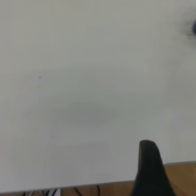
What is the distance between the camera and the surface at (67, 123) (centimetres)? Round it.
The surface at (67, 123) has a depth from the camera of 50 centimetres.
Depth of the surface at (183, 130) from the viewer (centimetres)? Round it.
The surface at (183, 130) appears at a camera distance of 49 centimetres.
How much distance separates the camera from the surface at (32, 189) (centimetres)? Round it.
From the viewpoint of this photo, the surface at (32, 189) is 45 centimetres away.
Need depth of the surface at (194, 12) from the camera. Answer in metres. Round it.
Along the camera's viewing axis, the surface at (194, 12) is 0.63 metres out.
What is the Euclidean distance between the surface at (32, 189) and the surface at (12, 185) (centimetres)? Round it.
The distance of the surface at (32, 189) from the surface at (12, 185) is about 4 centimetres.
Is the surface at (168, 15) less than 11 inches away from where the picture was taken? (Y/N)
N
